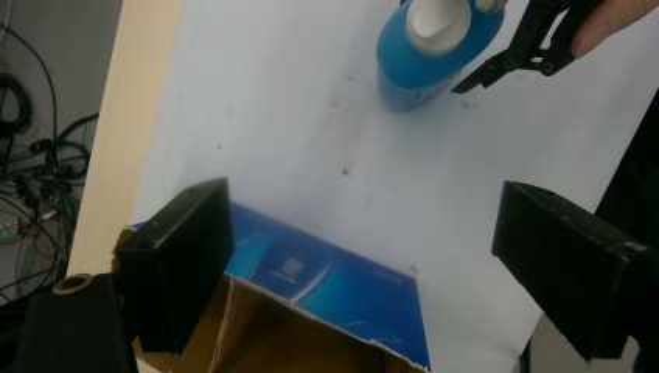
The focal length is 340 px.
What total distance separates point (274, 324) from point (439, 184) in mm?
239

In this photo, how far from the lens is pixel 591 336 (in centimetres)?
6.5

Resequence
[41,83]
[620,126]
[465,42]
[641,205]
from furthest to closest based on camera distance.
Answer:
[41,83] > [641,205] > [620,126] > [465,42]

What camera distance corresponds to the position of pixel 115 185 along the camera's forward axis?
1.499 ft

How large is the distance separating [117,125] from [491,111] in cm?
46.1

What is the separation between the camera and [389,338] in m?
0.25

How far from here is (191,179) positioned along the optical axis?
16.42 inches

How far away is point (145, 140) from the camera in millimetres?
439

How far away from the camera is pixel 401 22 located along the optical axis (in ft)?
0.62

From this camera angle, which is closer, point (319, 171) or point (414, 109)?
point (414, 109)

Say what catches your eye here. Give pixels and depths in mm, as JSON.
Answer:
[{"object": "bottle", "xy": [428, 53], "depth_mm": 184}]

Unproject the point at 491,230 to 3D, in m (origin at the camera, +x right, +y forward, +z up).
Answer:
(0.175, 0.364, -0.048)

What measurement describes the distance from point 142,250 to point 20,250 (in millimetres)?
1688

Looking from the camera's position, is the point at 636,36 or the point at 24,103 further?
the point at 24,103

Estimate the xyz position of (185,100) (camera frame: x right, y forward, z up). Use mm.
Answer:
(-174, 406, 104)

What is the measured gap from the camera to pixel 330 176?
0.39 meters

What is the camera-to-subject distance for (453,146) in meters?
0.36

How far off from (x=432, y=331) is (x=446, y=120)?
240mm
